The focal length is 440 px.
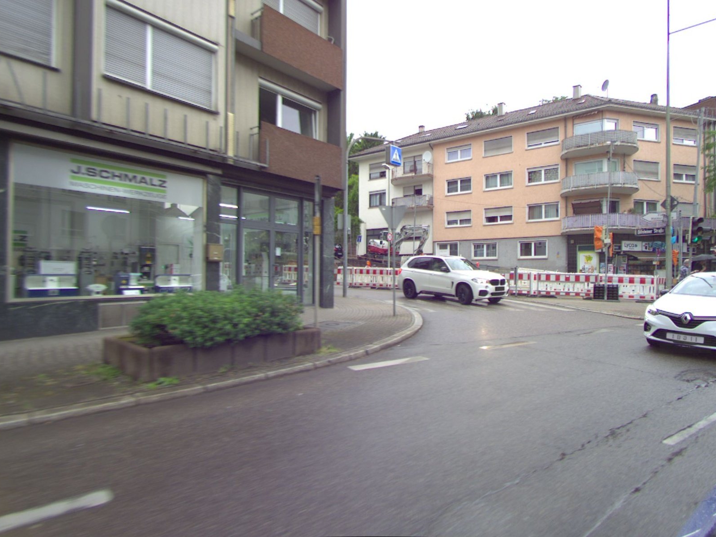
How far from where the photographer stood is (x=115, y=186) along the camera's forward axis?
9.08 metres

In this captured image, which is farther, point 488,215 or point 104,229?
point 488,215

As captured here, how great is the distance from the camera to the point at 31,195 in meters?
11.7

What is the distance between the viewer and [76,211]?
12500 mm

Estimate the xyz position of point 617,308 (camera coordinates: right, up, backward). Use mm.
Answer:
(8531, -1264, -14267)

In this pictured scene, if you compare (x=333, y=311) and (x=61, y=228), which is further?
(x=61, y=228)

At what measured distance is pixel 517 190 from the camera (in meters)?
34.6

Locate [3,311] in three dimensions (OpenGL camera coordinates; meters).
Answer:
(-5.93, -0.69, -7.70)

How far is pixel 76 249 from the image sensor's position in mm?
12505

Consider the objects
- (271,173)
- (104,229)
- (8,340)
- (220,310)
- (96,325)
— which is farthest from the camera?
(104,229)

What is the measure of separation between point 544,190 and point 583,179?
4.03 meters

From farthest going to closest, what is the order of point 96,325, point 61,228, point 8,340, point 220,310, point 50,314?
point 61,228 → point 96,325 → point 50,314 → point 8,340 → point 220,310

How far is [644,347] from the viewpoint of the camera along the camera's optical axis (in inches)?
307

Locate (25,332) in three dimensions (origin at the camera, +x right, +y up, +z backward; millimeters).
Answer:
(-5722, -1055, -7914)

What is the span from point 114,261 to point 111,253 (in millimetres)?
284

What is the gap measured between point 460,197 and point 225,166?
29.9 metres

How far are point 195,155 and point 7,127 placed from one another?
10.5ft

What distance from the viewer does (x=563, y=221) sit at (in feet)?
106

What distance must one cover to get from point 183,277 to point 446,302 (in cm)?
946

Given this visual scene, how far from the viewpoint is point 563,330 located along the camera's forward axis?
9984mm

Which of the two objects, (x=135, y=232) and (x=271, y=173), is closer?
(x=271, y=173)

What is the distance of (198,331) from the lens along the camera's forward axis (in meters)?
5.51

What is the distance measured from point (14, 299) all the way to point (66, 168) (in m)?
2.53
